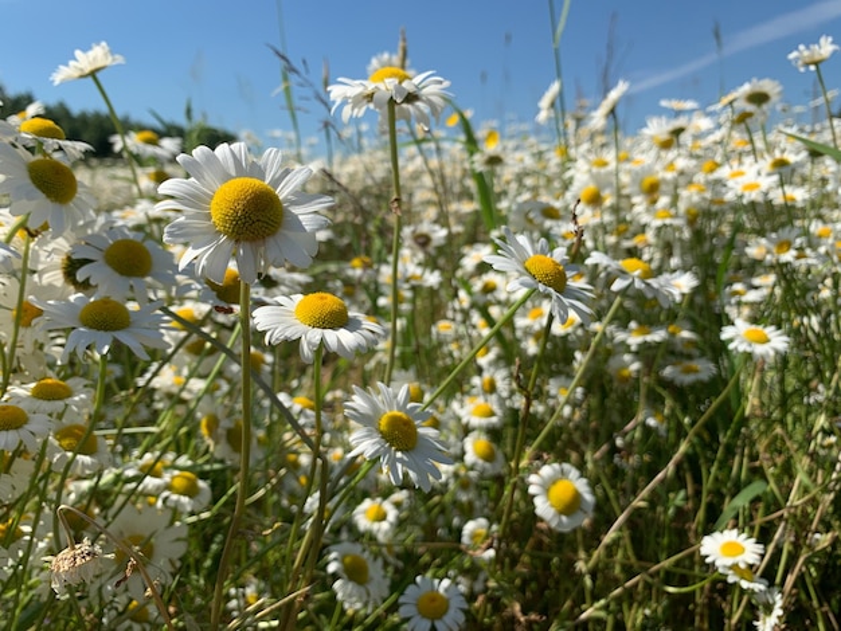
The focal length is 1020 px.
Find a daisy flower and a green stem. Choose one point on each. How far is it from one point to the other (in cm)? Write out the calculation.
Daisy flower: pixel (242, 212), depth ≈ 24.1 cm
Green stem: pixel (395, 236), depth ≈ 31.2 cm
Offset across the image ≈ 3.5 cm
Depth offset = 31.2 − 24.1 = 7.1 cm
Distance = √(offset across the image² + depth offset²) = √(3.5² + 7.1²) = 7.9 cm
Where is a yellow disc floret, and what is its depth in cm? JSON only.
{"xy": [246, 210], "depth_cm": 24.2}
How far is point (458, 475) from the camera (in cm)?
44.2
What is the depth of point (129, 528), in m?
0.33
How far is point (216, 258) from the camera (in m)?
0.24
